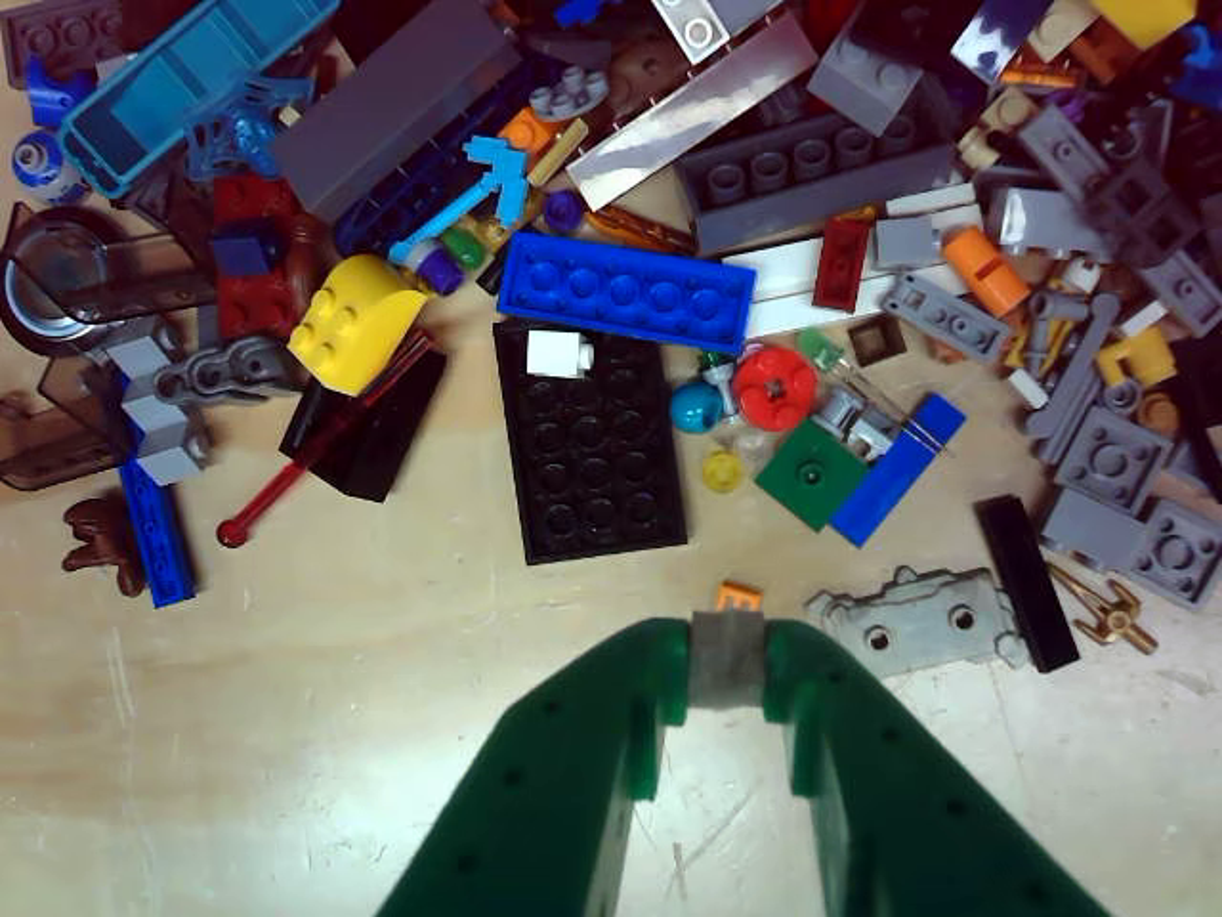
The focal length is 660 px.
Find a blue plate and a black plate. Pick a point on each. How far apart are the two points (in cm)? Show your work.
Blue plate: pixel (629, 291), depth ≈ 19.0 cm
Black plate: pixel (589, 442), depth ≈ 19.9 cm
Gap across the image ≈ 4.4 cm
Depth gap = 19.9 - 19.0 = 0.9 cm
Straight-line distance = √(gap across the image² + depth gap²) = √(4.4² + 0.9²) = 4.5 cm
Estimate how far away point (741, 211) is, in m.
0.179
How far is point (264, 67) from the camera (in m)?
0.200
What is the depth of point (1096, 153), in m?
0.159
